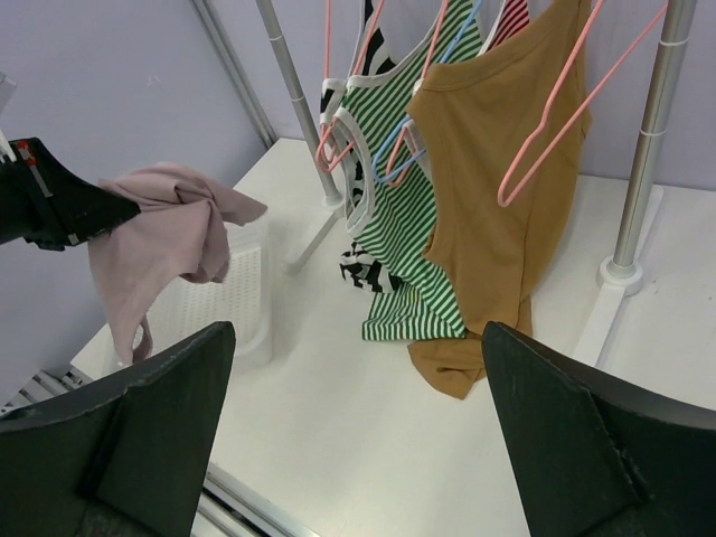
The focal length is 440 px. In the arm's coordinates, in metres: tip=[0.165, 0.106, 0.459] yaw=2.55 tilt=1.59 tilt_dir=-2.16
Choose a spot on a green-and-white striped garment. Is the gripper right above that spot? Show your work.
Green-and-white striped garment: at (392, 223)
Going straight down, the gripper lands: below the picture
Error right in the picture ≈ -0.031 m
Error up in the picture ≈ 0.343 m
Picture right, in the arm's axes = (cos(yaw), sin(yaw)) = (cos(2.55), sin(2.55)) = (-0.830, 0.558)
Picture up, in the arm's axes = (-sin(yaw), cos(yaw)) = (-0.558, -0.830)
Move = error right · picture right + error up · picture up = -0.031 · (-0.830, 0.558) + 0.343 · (-0.558, -0.830) = (-0.166, -0.302) m
New position = tip + move = (0.165, 0.106) + (-0.166, -0.302) = (-0.001, -0.196) m
Distance to move = √((-0.166)² + (-0.302)²) = 0.345 m
Lined up (within 0.02 m)? 0.345 ≥ 0.02, so no
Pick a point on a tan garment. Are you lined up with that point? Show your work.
Tan garment: at (476, 109)
Going straight down, the gripper lands: below the picture
Error right in the picture ≈ 0.087 m
Error up in the picture ≈ 0.337 m
Picture right, in the arm's axes = (cos(yaw), sin(yaw)) = (cos(2.55), sin(2.55)) = (-0.830, 0.558)
Picture up, in the arm's axes = (-sin(yaw), cos(yaw)) = (-0.558, -0.830)
Move = error right · picture right + error up · picture up = 0.087 · (-0.830, 0.558) + 0.337 · (-0.558, -0.830) = (-0.260, -0.231) m
New position = tip + move = (0.165, 0.106) + (-0.260, -0.231) = (-0.095, -0.125) m
Distance to move = √((-0.260)² + (-0.231)²) = 0.348 m
Lined up (within 0.02 m)? 0.348 ≥ 0.02, so no
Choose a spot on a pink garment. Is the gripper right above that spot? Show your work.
Pink garment: at (175, 239)
Going straight down, the gripper lands: below the picture
Error right in the picture ≈ -0.249 m
Error up in the picture ≈ 0.256 m
Picture right, in the arm's axes = (cos(yaw), sin(yaw)) = (cos(2.55), sin(2.55)) = (-0.830, 0.558)
Picture up, in the arm's axes = (-sin(yaw), cos(yaw)) = (-0.558, -0.830)
Move = error right · picture right + error up · picture up = -0.249 · (-0.830, 0.558) + 0.256 · (-0.558, -0.830) = (0.064, -0.351) m
New position = tip + move = (0.165, 0.106) + (0.064, -0.351) = (0.229, -0.245) m
Distance to move = √(0.064² + (-0.351)²) = 0.357 m
Lined up (within 0.02 m)? 0.357 ≥ 0.02, so no
